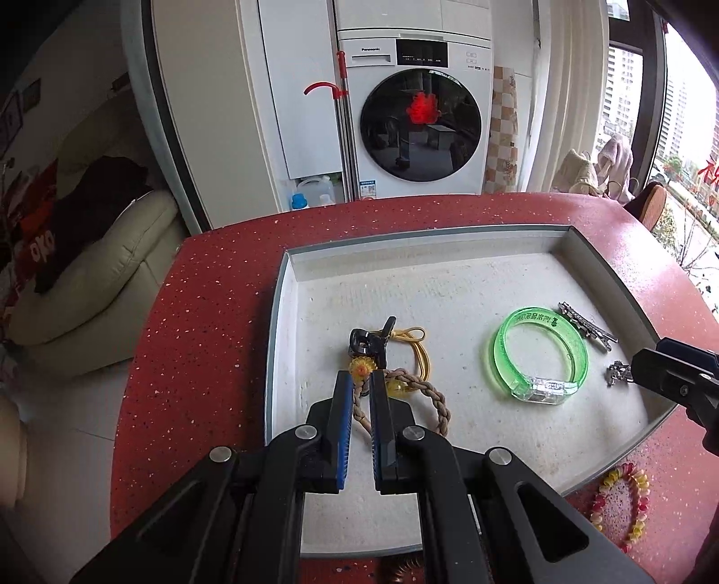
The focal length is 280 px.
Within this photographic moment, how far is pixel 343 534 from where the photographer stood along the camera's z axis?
112 mm

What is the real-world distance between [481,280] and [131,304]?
846 millimetres

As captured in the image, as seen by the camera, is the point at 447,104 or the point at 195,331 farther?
the point at 447,104

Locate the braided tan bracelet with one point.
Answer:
(436, 397)

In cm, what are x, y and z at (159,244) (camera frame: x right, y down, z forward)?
(-62.0, -19.2, 66.7)

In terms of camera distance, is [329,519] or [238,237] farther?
[238,237]

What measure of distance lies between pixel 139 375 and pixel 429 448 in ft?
0.841

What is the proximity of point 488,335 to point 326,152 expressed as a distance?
1.061 m

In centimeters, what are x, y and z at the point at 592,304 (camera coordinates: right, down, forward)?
(21.6, -0.2, 19.4)

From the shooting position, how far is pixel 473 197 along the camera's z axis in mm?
335

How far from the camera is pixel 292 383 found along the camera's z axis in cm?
17.4

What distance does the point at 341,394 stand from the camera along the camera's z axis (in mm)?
97

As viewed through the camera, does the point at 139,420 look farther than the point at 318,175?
No

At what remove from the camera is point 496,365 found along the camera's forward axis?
16.5 centimetres

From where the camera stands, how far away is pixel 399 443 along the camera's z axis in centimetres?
7.3

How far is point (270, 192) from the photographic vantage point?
78.4 centimetres

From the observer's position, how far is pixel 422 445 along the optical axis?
0.227ft
